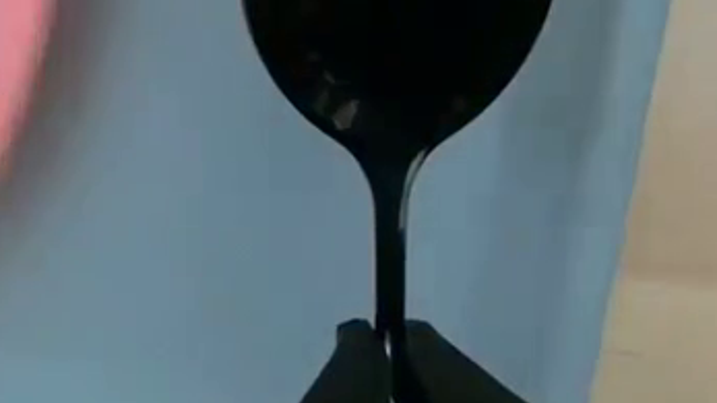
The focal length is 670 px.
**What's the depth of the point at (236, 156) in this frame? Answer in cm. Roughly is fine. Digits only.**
14

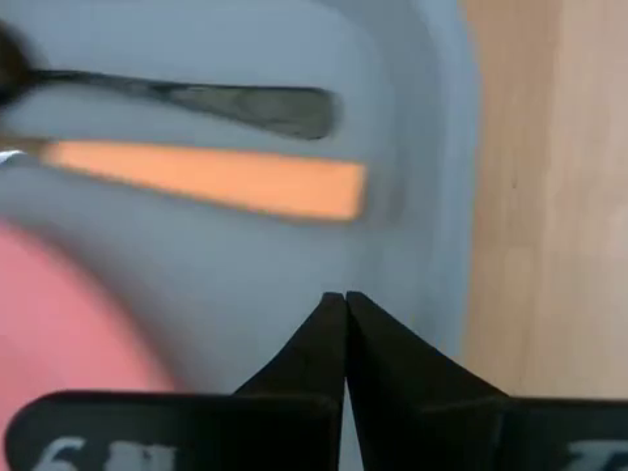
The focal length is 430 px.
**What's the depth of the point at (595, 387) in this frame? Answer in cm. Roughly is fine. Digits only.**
13

